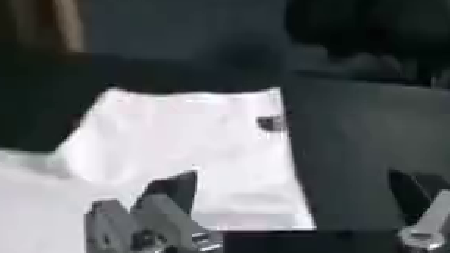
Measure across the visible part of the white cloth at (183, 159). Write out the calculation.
True size ≈ 19.6 cm
Opposite edges: (57, 161), (291, 159)
Size in the image = √((291 - 57)² + (161 - 159)²) = 234 px
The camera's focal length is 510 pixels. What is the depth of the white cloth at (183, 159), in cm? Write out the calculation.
Distance = focal length × true size / size in the image = 510 × 19.6 / 234 = 42.7 cm
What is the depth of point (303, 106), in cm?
51.3
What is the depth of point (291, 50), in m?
2.526
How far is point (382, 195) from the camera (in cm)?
39.8
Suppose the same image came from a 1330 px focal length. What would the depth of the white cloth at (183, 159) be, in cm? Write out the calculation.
Distance = focal length × true size / size in the image = 1330 × 19.6 / 234 = 111.4 cm
